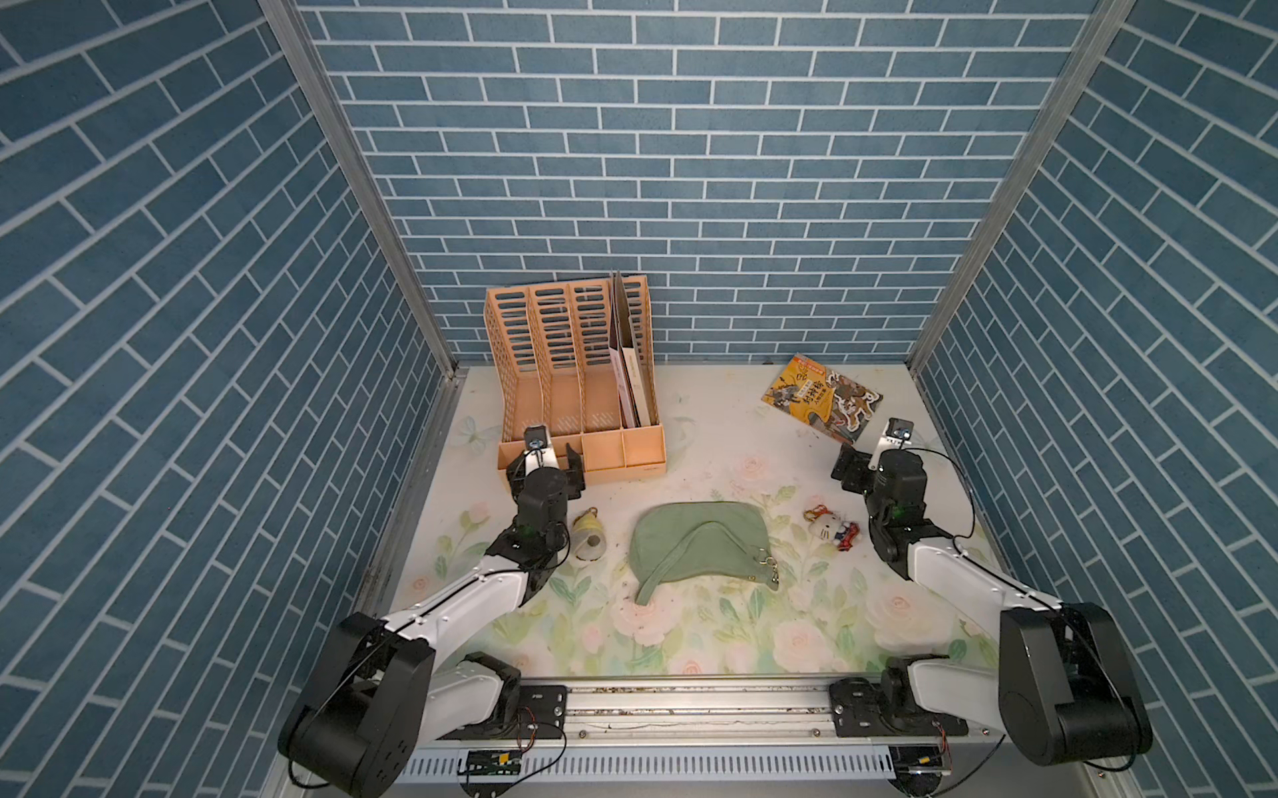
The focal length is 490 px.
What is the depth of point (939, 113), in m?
0.83
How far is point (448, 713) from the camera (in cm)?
54.0
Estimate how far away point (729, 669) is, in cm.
79.6
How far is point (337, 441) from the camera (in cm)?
84.5
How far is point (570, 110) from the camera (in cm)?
81.9
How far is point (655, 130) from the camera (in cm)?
84.0
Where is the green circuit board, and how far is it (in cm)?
(485, 761), 73.3 cm
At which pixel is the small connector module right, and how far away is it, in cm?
(918, 769), 71.7 cm
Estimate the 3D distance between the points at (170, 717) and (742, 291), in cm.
110.6
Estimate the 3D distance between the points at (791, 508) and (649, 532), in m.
0.29
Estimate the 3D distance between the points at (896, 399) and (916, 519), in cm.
54.9
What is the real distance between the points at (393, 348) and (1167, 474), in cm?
131.6
